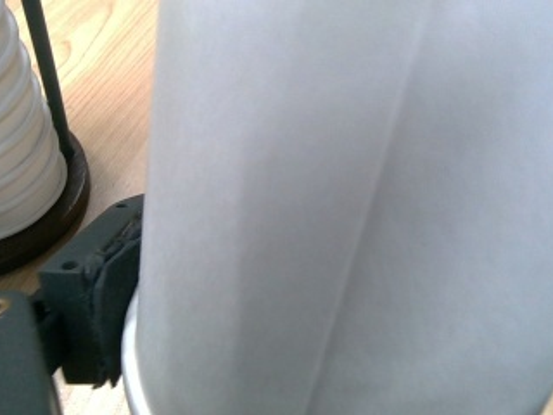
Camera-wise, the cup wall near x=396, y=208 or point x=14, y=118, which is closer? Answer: the cup wall near x=396, y=208
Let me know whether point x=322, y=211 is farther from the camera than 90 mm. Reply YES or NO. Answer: NO
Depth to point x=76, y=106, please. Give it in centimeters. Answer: 24 cm
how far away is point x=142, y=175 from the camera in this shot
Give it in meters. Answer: 0.22 m
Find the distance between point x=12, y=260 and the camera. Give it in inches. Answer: 7 in
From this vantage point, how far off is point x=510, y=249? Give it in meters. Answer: 0.04 m
